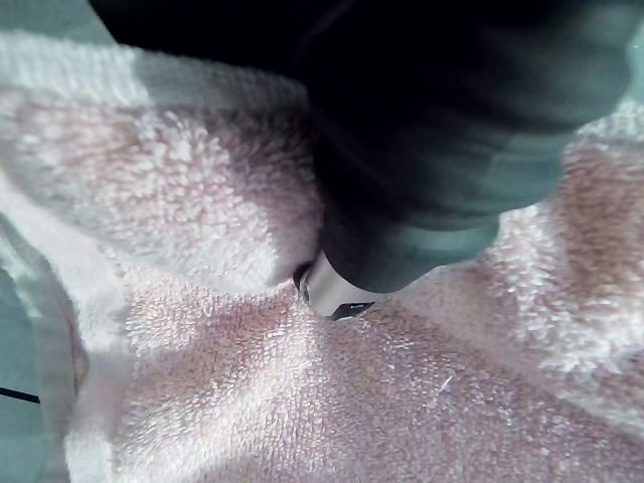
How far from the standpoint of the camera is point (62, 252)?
0.489 feet

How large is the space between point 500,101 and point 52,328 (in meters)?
0.221

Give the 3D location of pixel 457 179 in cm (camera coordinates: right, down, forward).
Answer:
(2.8, -1.6, 6.7)

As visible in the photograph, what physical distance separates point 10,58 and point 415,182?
124mm

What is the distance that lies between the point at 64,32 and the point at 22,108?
0.125 ft

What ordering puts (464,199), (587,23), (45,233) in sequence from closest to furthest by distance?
(587,23), (464,199), (45,233)

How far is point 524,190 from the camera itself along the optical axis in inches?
3.14

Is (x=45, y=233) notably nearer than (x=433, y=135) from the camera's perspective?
No

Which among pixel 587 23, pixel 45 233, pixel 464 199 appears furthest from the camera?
pixel 45 233

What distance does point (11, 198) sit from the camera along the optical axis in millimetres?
122

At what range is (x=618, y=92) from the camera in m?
0.063

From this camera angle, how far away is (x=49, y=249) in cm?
14.9

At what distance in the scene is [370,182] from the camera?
7.2 centimetres

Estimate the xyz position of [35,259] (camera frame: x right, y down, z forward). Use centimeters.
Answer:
(-14.8, 0.4, 15.3)

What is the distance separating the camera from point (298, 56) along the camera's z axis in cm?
8.7

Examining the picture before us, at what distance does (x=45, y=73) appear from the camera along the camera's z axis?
95 mm

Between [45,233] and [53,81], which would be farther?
[45,233]

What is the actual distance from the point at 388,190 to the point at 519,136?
3.0 cm

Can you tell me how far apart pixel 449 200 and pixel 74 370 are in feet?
0.669

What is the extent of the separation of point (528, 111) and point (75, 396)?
0.217m

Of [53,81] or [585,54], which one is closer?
[585,54]

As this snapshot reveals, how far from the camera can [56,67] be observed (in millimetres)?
94

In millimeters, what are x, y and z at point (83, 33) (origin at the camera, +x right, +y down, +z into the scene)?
(-65, -57, 79)
